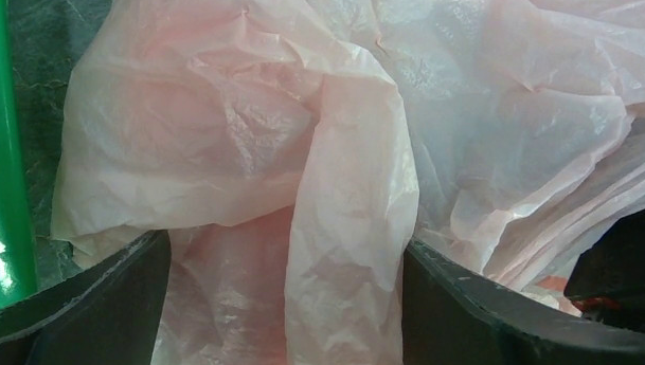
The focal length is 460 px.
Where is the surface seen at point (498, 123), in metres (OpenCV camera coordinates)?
(0.064, -0.022, 0.174)

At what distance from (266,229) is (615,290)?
0.436ft

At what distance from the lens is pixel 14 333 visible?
0.06 m

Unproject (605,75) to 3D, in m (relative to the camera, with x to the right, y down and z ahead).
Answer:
(0.101, -0.038, 0.172)

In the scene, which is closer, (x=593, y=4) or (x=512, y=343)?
(x=512, y=343)

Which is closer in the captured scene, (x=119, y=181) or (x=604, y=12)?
(x=119, y=181)

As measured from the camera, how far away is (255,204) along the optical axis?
143mm

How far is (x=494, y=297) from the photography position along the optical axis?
0.303 feet

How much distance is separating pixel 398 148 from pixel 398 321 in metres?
0.05

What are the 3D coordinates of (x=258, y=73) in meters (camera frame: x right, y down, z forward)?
(-0.020, -0.034, 0.141)

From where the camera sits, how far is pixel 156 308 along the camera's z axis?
5.05 inches

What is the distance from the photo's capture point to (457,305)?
0.09 metres

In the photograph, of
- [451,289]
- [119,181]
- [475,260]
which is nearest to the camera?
[451,289]

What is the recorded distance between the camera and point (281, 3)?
143mm

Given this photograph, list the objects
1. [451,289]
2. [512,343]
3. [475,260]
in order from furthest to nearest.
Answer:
[475,260], [451,289], [512,343]

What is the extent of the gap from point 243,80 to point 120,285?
0.07 m

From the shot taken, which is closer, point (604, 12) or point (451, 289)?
point (451, 289)

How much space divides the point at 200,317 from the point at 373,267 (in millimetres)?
65

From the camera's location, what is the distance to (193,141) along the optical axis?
140mm

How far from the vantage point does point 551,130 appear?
170mm

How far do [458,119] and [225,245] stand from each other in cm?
9.6

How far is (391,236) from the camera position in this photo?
0.13m

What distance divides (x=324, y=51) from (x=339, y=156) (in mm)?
36
